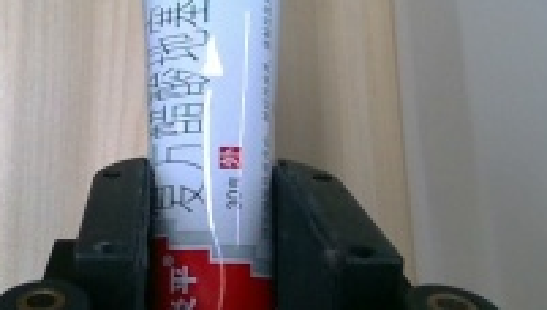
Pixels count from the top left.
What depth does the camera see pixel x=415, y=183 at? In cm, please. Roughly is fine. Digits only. 22
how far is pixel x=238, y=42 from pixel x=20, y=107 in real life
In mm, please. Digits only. 146
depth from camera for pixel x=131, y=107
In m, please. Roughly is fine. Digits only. 0.21
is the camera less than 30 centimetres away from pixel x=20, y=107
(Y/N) Y
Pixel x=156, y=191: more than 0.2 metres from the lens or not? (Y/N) N
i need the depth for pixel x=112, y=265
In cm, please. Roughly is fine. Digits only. 6
